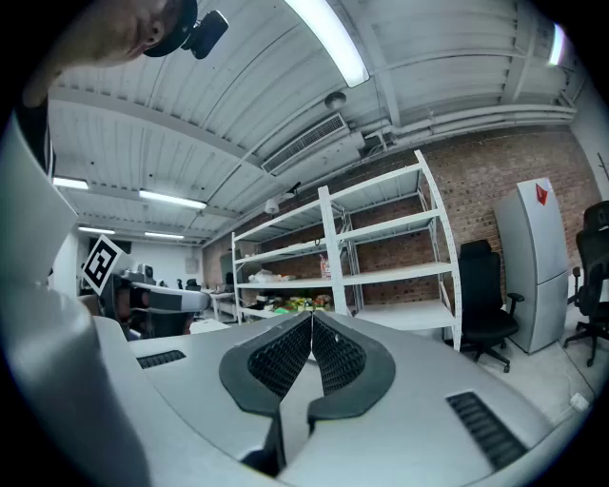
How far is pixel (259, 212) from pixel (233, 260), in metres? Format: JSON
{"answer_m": 1.30}

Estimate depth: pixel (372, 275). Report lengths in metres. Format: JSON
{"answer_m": 1.19}

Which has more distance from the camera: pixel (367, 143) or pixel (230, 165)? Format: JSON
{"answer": "pixel (230, 165)"}

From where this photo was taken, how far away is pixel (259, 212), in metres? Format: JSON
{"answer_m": 3.24}

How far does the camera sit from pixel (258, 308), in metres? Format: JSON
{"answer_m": 2.17}

